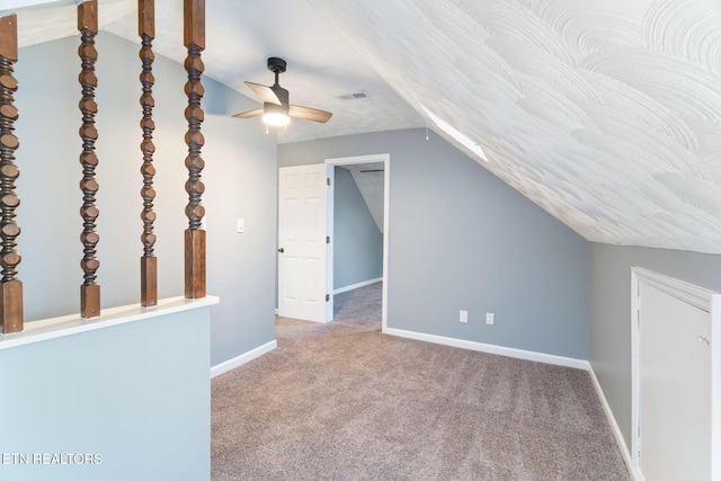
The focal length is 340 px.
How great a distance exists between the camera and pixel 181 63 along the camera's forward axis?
8.63 ft

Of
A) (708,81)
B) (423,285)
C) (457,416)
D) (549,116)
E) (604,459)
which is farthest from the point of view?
(423,285)

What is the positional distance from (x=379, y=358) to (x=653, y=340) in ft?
7.36

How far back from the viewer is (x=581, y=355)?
3.18m

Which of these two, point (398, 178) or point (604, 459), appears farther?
point (398, 178)

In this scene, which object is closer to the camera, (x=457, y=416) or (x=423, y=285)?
(x=457, y=416)

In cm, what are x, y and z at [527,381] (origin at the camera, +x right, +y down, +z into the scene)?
(140, 118, 287)

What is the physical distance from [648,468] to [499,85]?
187 cm

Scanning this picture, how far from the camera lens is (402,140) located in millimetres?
3975

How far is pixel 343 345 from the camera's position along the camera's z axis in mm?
3674

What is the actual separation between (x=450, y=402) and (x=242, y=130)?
9.35 ft

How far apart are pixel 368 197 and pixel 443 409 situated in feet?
16.3

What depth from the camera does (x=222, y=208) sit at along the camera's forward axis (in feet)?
9.70

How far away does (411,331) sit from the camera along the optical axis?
12.9ft

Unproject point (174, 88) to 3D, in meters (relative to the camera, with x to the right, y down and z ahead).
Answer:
(-1.39, -1.14, 2.56)

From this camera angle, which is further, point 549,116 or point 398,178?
point 398,178

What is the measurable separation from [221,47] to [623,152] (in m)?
2.46

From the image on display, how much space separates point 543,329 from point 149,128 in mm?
3504

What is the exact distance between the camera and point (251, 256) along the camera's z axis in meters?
3.27

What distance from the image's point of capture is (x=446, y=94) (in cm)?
142

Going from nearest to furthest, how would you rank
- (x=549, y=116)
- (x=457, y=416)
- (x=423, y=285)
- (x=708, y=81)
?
(x=708, y=81) → (x=549, y=116) → (x=457, y=416) → (x=423, y=285)

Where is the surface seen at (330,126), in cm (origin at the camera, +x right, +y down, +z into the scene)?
(-35, -132, 397)

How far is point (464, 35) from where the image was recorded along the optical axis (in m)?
0.76
